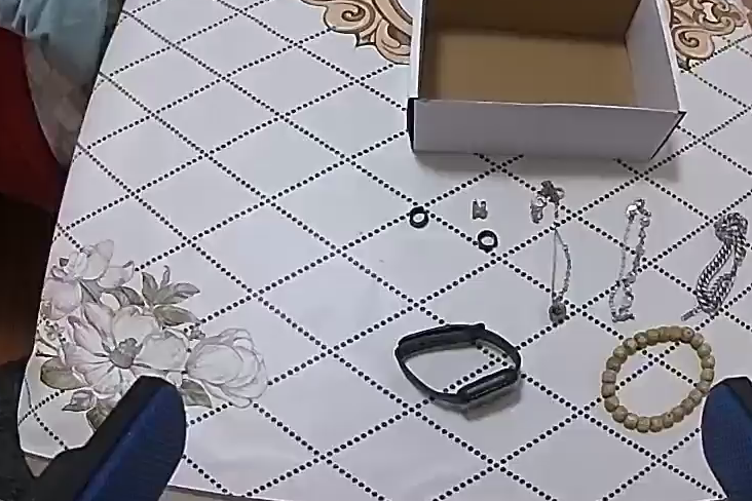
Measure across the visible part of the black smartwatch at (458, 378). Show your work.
Physical size ≈ 5.3 cm
Edge pixels: (458, 324), (458, 409)
Size in pixels = 409 - 324 = 85 px
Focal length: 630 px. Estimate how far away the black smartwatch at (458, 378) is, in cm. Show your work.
Depth = focal length · physical size / size in pixels = 630 · 5.3 / 85 = 39.3 cm
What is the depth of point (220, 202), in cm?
43.0
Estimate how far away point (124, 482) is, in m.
0.082
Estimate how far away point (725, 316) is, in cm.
40.9
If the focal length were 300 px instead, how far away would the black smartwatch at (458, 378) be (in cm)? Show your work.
Depth = focal length · physical size / size in pixels = 300 · 5.3 / 85 = 18.7 cm
